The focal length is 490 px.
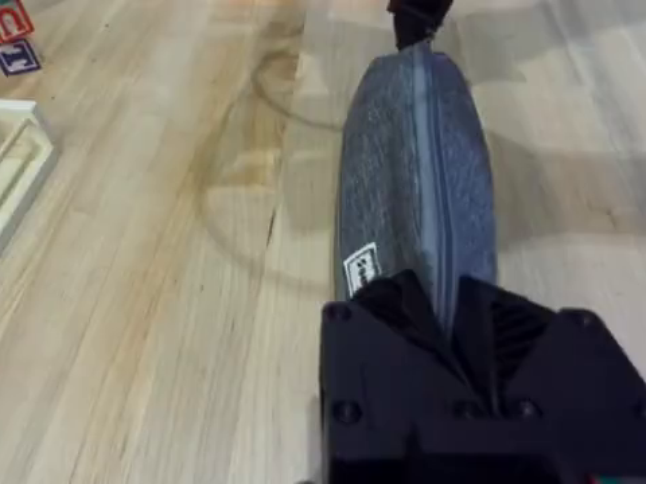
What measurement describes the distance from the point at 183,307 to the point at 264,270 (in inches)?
1.96

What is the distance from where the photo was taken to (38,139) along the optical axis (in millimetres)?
332

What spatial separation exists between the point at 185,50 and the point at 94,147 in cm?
13.1

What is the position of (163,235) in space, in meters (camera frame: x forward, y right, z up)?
(0.303, -0.099, 0.004)

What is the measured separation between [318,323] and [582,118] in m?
0.255

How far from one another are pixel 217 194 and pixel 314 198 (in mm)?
64

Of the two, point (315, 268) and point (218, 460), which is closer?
point (218, 460)

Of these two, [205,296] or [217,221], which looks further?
[217,221]

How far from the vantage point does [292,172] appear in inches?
13.16

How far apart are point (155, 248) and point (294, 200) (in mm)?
92

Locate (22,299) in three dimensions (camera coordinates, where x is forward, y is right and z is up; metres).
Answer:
(0.276, -0.172, -0.033)

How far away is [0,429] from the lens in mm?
232

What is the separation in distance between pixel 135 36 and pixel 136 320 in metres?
0.296

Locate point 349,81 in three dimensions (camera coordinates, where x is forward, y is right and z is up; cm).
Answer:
(39.6, 2.1, 12.9)

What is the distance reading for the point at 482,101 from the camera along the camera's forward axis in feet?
1.240

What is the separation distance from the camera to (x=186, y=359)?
0.831 ft

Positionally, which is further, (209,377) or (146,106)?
(146,106)

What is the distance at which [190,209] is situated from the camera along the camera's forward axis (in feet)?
1.037

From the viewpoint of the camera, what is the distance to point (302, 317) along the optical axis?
26.7 centimetres

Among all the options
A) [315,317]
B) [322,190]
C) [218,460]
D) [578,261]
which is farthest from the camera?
[322,190]

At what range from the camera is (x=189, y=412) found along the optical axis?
0.237 metres

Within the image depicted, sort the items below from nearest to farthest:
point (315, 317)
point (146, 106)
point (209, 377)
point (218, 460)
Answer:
point (218, 460)
point (209, 377)
point (315, 317)
point (146, 106)

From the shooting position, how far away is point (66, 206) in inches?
12.56
